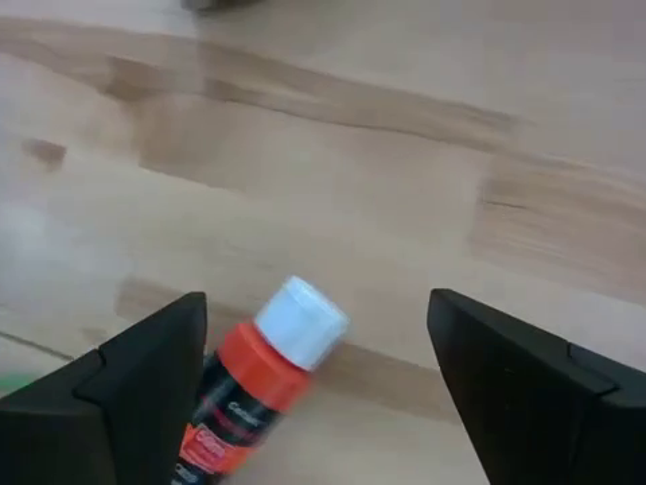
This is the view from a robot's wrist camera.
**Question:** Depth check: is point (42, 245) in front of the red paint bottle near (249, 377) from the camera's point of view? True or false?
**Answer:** false

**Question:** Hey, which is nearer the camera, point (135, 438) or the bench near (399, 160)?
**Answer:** point (135, 438)

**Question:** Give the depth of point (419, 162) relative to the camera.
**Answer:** 0.174 m

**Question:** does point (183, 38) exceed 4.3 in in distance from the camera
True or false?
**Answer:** true

